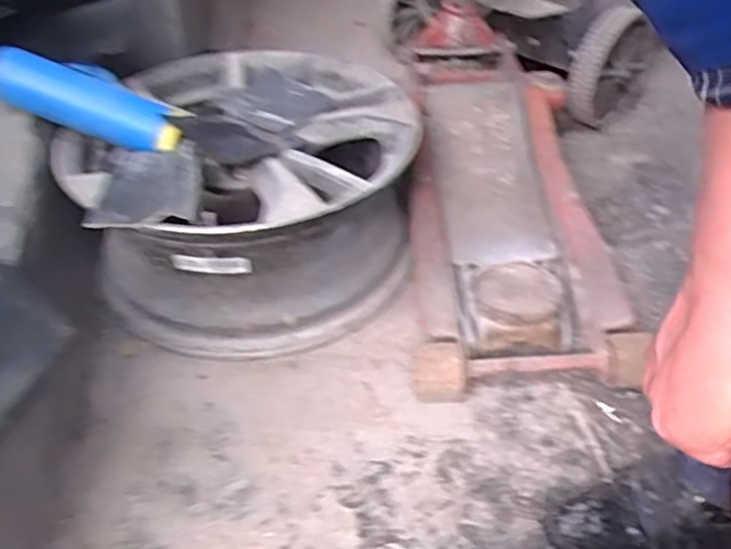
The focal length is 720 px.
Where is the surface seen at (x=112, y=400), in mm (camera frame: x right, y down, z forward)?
(-278, 138, 796)

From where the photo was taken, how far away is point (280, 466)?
732 mm

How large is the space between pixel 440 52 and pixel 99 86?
55.8 centimetres

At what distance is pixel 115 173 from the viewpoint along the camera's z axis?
77.9cm

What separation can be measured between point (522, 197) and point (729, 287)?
664mm

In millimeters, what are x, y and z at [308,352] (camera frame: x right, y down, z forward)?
(-66, 91, 847)

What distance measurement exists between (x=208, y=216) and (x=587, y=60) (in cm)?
69.8

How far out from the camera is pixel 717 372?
12.35 inches

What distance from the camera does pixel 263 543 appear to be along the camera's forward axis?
669mm

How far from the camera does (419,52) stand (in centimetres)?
115.7

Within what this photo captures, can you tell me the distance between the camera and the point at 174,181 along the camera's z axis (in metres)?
0.754

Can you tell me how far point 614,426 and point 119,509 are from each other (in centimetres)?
50.9

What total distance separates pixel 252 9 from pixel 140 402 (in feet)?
3.411

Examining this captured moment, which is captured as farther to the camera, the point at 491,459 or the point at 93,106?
the point at 93,106

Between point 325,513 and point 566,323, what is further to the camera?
point 566,323

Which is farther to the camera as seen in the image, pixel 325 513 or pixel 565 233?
pixel 565 233

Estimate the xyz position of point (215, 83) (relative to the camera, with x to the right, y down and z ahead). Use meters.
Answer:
(-0.209, -0.266, 1.009)

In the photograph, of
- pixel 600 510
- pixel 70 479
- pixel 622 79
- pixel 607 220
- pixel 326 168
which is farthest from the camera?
pixel 622 79

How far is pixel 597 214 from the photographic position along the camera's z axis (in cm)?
103.6

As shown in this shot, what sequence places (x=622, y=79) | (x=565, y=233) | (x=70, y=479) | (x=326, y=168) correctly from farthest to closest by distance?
(x=622, y=79), (x=565, y=233), (x=326, y=168), (x=70, y=479)

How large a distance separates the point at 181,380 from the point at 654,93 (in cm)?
95.8

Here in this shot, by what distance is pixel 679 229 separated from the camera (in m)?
1.013

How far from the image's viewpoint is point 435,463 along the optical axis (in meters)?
0.732
